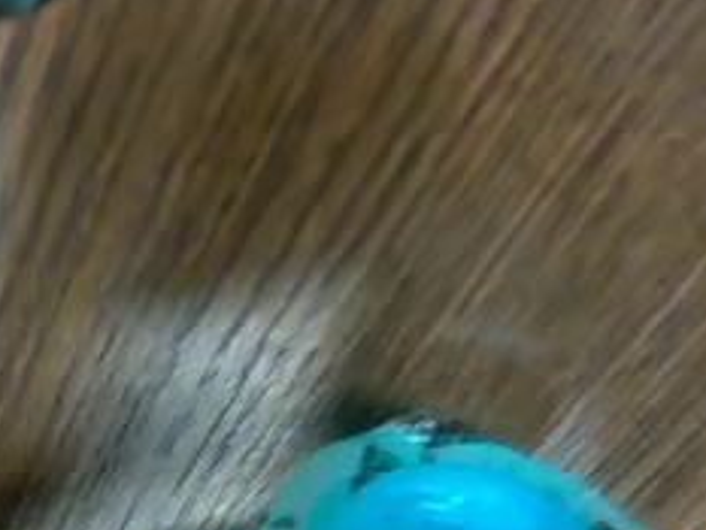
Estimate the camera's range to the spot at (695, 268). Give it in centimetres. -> 8 centimetres
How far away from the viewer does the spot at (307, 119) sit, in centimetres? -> 7 centimetres
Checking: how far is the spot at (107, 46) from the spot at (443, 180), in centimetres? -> 3 centimetres
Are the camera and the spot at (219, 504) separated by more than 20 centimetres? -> No
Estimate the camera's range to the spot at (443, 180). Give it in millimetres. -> 75 millimetres
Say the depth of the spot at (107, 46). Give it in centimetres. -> 7 centimetres
